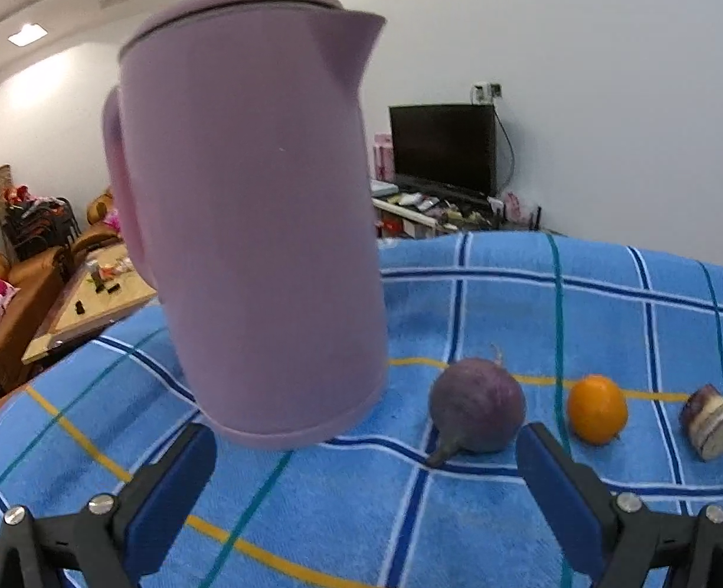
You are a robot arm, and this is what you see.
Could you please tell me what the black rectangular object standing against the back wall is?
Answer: A television
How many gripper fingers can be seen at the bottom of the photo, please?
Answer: There are two gripper fingers.
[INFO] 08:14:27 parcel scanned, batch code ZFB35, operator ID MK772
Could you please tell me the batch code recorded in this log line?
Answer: ZFB35
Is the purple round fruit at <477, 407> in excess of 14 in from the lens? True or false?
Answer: False.
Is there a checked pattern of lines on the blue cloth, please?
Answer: Yes, there is.
